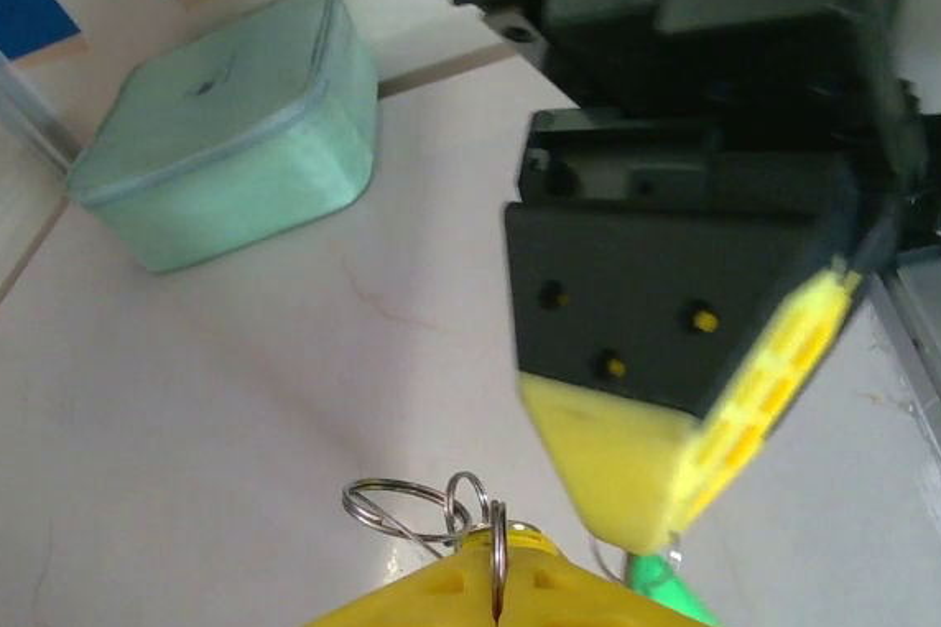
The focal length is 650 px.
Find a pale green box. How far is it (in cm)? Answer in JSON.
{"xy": [234, 139], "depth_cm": 45.6}
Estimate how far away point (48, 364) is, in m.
0.524
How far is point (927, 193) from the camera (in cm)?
31.8
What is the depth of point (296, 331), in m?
0.440
